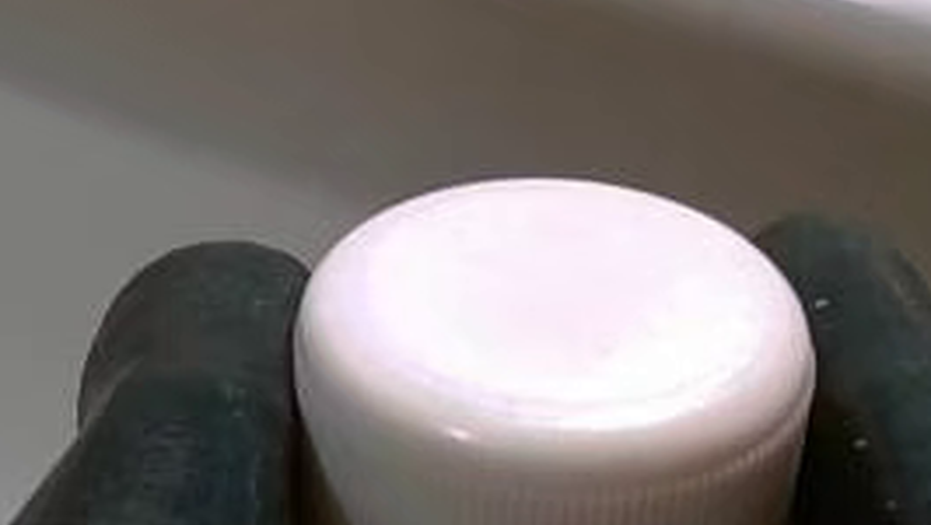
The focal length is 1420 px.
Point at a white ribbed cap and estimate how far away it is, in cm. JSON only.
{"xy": [554, 358], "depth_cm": 7.3}
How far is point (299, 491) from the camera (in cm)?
7.6
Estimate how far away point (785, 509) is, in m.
0.077
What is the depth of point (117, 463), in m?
0.068
